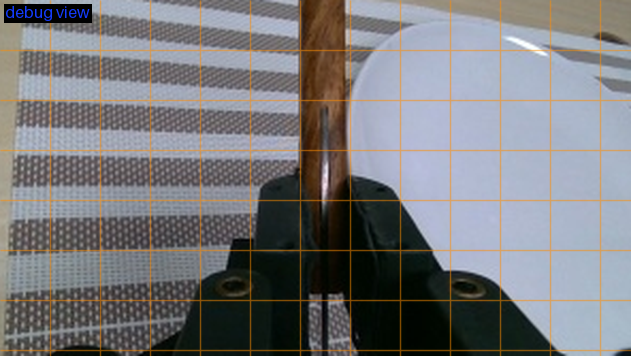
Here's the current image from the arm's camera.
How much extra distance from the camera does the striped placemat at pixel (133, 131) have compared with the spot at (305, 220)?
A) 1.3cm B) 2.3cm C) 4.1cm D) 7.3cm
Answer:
D)
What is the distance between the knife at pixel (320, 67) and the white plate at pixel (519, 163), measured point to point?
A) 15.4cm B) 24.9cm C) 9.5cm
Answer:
A)
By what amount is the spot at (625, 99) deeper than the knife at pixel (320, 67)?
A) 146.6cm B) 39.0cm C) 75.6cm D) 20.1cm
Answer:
D)
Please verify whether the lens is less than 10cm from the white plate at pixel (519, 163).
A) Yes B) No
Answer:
B)
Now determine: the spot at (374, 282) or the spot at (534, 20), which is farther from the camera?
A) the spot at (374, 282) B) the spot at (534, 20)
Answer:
B)
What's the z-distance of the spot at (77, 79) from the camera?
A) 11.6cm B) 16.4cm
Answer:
B)
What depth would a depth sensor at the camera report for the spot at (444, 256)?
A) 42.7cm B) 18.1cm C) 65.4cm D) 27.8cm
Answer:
B)
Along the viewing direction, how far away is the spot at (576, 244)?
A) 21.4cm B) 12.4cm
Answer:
A)
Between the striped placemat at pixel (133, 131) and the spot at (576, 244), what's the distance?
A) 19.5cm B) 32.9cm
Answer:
A)
